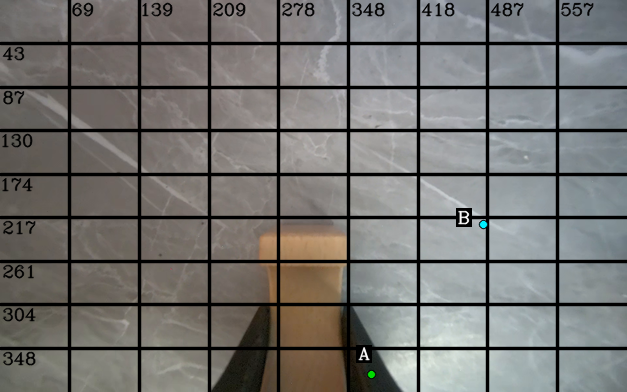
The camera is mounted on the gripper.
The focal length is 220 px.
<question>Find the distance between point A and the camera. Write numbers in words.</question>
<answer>six centimetres</answer>
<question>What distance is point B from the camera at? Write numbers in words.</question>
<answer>ten centimetres</answer>
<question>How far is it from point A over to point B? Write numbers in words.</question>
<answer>eight centimetres</answer>
